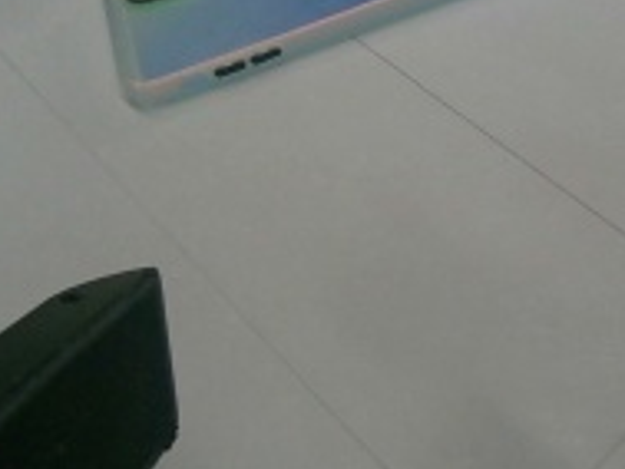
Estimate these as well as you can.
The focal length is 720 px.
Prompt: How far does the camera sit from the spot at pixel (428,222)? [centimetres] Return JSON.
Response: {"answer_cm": 21.3}

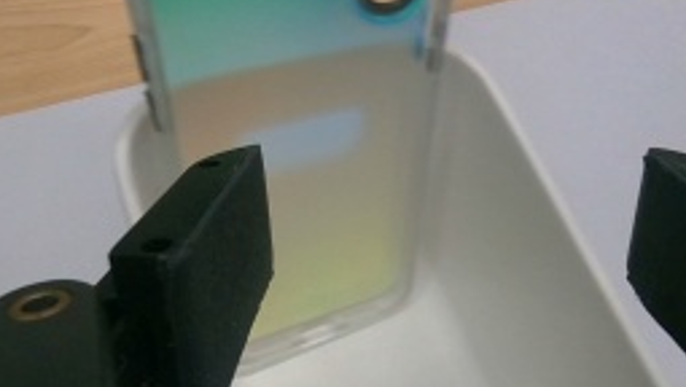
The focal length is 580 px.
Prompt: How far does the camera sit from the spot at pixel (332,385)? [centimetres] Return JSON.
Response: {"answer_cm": 20.2}

